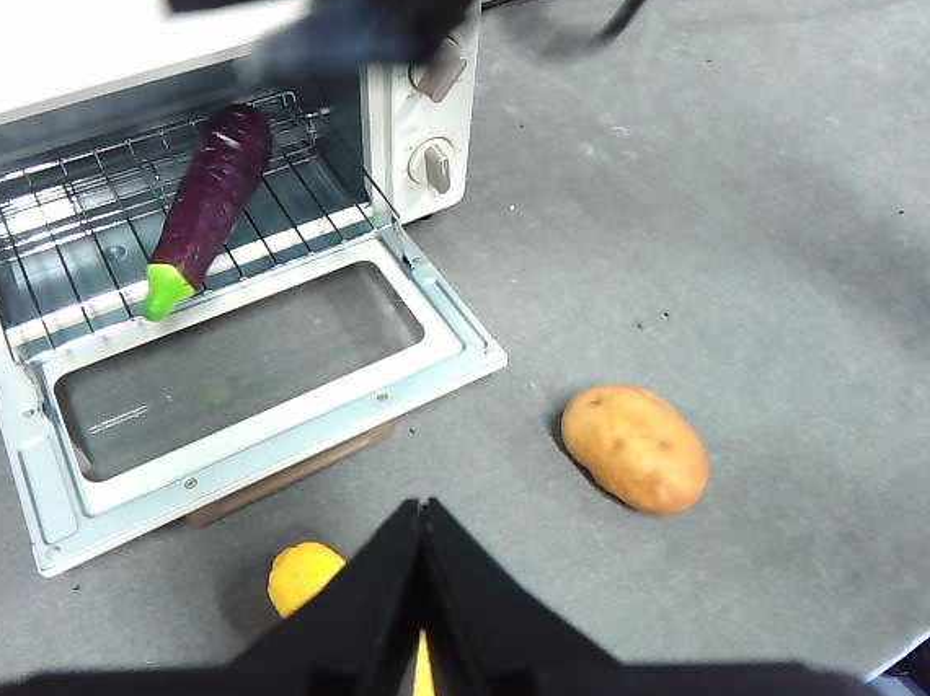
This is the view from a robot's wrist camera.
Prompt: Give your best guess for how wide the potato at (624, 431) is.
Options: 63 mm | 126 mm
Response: 63 mm

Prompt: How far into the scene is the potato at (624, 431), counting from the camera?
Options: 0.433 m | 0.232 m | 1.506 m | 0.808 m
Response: 0.433 m

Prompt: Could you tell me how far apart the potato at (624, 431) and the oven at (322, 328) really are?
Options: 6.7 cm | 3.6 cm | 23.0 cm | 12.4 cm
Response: 23.0 cm

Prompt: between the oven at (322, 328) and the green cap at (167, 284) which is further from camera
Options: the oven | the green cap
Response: the oven

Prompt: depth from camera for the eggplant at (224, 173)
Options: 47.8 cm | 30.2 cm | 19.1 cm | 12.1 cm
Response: 47.8 cm

